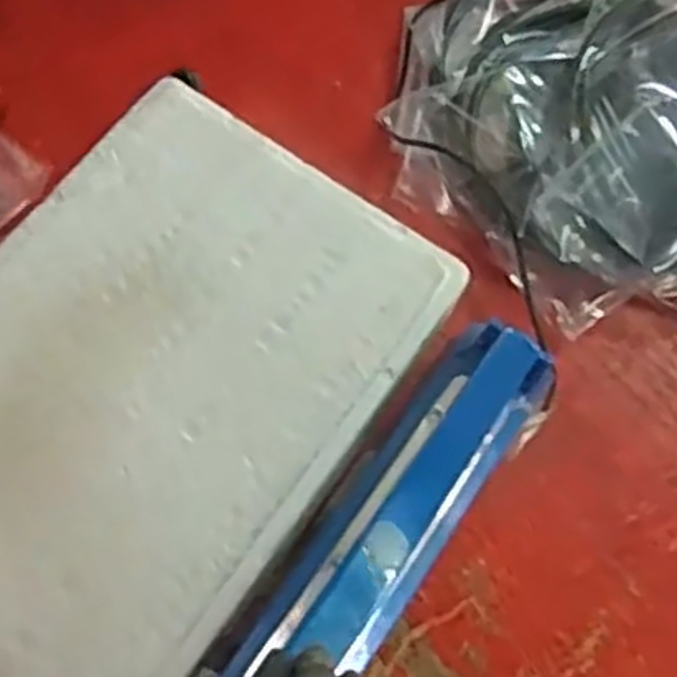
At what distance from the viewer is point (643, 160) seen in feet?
2.402

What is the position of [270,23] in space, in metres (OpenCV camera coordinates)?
(-0.058, -0.276, 0.822)

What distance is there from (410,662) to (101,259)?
338mm

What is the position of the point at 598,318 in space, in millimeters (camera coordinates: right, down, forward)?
(191, -17, 757)

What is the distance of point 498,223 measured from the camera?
0.761 m

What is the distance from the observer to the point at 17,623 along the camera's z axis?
584 mm

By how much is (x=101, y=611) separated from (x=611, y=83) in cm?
54.3

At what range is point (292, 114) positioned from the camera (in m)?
0.797

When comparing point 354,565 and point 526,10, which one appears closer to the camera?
point 354,565

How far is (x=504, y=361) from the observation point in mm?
635

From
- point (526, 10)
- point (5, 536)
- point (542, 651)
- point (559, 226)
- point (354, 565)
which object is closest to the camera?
point (354, 565)

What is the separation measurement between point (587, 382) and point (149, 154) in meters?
0.368

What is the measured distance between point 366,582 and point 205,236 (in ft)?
0.911

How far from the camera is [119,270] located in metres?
0.663

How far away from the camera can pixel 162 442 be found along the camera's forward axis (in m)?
0.622

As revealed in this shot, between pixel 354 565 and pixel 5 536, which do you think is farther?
pixel 5 536

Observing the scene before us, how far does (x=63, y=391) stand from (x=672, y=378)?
450 mm

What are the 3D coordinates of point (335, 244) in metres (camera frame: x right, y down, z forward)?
(-0.003, -0.068, 0.700)

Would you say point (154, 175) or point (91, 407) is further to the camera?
point (154, 175)

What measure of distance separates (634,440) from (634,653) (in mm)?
146

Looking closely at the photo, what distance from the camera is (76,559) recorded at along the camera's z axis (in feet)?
1.963

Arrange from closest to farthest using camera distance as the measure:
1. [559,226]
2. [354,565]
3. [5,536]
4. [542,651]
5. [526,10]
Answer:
[354,565] < [5,536] < [542,651] < [559,226] < [526,10]

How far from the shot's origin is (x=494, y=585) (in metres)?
0.699
